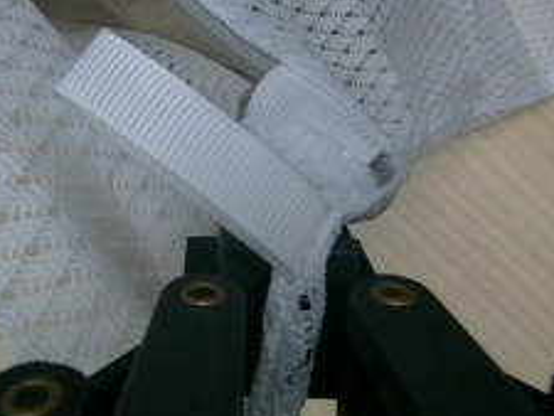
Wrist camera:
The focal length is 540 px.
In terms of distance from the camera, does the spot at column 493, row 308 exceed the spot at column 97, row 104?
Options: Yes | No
Yes

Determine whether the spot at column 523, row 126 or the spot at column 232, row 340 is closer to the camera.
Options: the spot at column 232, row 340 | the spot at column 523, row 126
the spot at column 232, row 340

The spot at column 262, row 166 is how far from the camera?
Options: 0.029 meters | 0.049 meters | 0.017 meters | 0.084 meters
0.084 meters

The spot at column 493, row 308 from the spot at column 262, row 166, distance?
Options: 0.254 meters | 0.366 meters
0.254 meters

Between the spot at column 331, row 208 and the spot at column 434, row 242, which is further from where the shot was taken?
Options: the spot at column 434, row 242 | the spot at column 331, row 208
the spot at column 434, row 242

